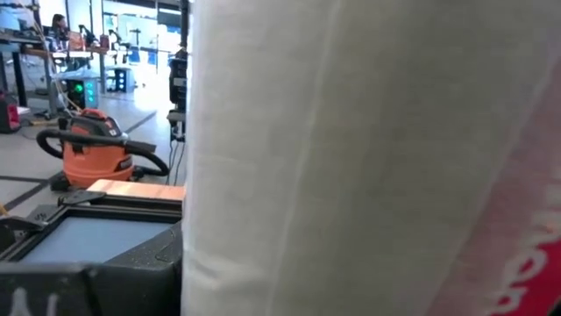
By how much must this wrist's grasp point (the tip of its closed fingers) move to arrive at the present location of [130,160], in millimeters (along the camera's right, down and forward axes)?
(-1272, -25, 2220)

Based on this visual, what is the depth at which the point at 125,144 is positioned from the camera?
210.7cm

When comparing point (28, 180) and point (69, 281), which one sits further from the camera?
point (28, 180)

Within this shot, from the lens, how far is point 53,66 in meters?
3.347

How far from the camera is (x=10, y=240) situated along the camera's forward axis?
1.584ft

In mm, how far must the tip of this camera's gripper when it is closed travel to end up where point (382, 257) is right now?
52

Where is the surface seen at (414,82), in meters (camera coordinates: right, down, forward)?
(0.024, -0.014, 0.051)

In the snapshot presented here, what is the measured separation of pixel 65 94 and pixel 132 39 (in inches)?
46.16

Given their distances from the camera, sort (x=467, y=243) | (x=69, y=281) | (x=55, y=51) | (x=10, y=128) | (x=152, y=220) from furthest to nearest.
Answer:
(x=55, y=51) > (x=10, y=128) > (x=152, y=220) > (x=467, y=243) > (x=69, y=281)

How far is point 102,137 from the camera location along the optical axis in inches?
81.23

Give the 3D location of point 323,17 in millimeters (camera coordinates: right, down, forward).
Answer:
(7, -26, 51)

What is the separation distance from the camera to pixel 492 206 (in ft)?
0.176

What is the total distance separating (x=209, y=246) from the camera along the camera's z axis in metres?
0.063

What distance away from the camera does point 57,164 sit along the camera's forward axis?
2516 millimetres

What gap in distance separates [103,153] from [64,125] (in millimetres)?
501

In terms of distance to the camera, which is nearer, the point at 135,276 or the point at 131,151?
the point at 135,276

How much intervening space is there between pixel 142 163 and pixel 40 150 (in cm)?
112.5

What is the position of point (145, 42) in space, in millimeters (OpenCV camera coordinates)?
(-1990, -1717, 4087)

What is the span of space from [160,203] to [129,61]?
4.224 metres

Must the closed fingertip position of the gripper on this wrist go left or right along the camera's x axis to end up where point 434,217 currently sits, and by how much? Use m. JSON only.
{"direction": "right", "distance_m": 0.020}

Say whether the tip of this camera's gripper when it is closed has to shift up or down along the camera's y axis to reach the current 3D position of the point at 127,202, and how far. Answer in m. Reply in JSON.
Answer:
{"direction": "down", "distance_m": 0.076}

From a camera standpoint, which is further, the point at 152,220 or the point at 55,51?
the point at 55,51

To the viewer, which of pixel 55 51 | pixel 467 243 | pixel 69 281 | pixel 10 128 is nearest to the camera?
pixel 69 281

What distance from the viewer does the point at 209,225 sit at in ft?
0.206

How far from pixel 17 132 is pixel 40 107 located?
0.633 m

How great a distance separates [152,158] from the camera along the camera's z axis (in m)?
2.154
